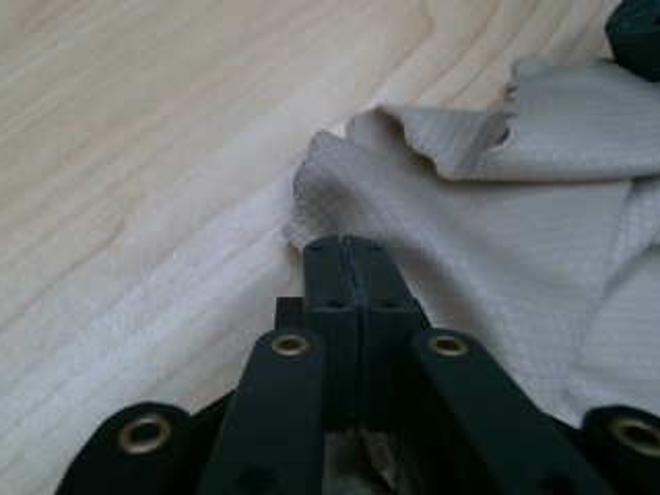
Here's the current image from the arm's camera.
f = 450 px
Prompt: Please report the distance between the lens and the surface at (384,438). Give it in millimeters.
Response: approx. 83 mm

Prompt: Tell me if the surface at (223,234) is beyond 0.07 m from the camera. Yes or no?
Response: yes

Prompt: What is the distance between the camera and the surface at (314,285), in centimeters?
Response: approx. 8.2 cm

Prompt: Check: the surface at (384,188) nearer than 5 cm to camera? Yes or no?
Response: no

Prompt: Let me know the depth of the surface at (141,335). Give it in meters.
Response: approx. 0.110 m

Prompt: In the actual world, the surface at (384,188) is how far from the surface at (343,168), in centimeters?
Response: approx. 1.1 cm

